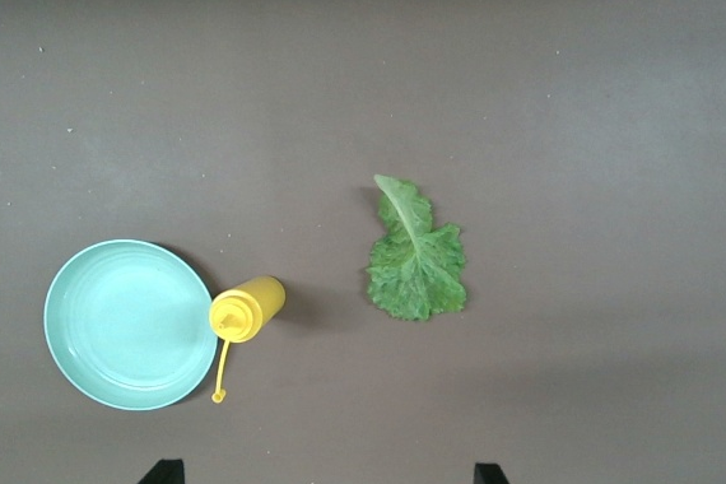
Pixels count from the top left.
(1) Looking through the camera, which side of the green lettuce leaf does the yellow squeeze bottle at (242, 308) sit on, left or right?
Solution: left
(2) If a sheet were pulled sideways across the picture so it covered the yellow squeeze bottle at (242, 308) before the green lettuce leaf, which side would it come from, left or right?
Solution: left
